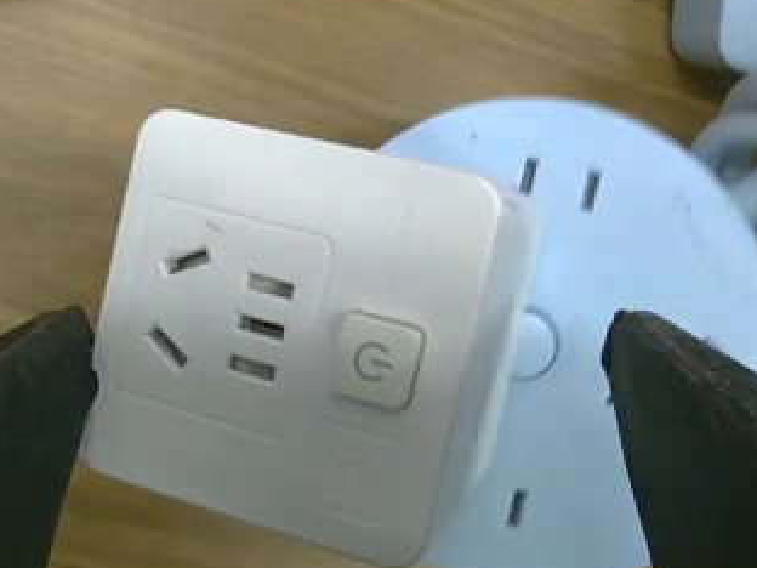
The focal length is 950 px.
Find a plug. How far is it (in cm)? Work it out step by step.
Location: (314, 302)
Endpoints: (265, 524), (347, 147)
Size in pixels = sqrt((347 - 265)^2 + (524 - 147)^2) = 386 px
Physical size: about 5.6 cm
Depth = focal length * physical size / size in pixels = 950 * 5.6 / 386 = 13.8 cm
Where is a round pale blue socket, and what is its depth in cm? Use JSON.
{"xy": [641, 234], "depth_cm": 18.2}
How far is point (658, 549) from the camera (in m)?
0.129
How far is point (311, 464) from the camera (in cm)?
13.7
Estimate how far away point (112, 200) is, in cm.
21.6
